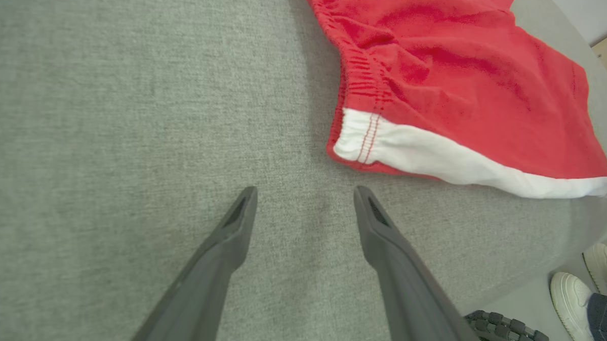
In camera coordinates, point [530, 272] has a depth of 7.0 inches.
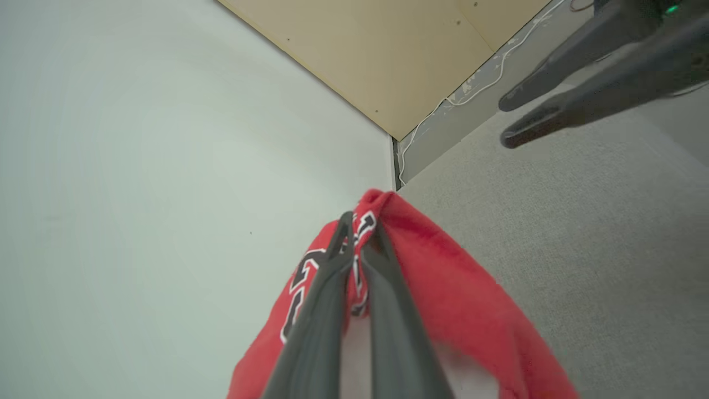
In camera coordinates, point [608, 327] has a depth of 8.1 inches.
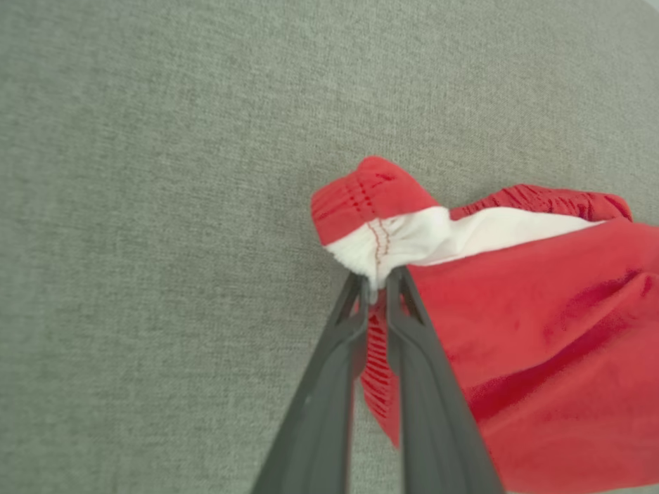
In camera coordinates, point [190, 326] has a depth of 4.5 inches.
